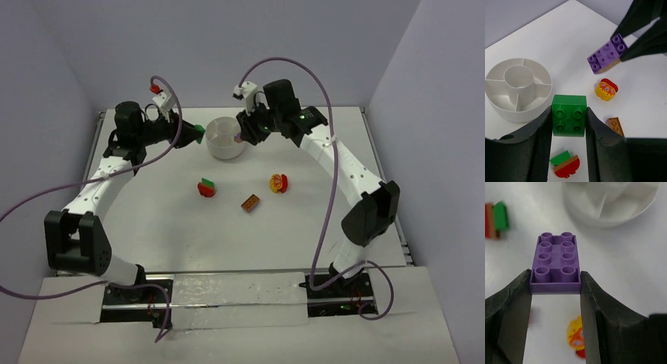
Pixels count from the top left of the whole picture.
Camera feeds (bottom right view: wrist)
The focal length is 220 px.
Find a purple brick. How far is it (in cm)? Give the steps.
Position in the image: (555, 258)
Endpoints: (533, 263), (578, 263)
Span in pixels = 578 - 533 = 45 px
Physical span ~ 3.1 cm
Distance from the camera = focal length * physical span / span in pixels = 220 * 3.1 / 45 = 15.2 cm
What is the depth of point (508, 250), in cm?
40.6
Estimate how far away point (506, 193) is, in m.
0.41
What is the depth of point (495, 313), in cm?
7.8
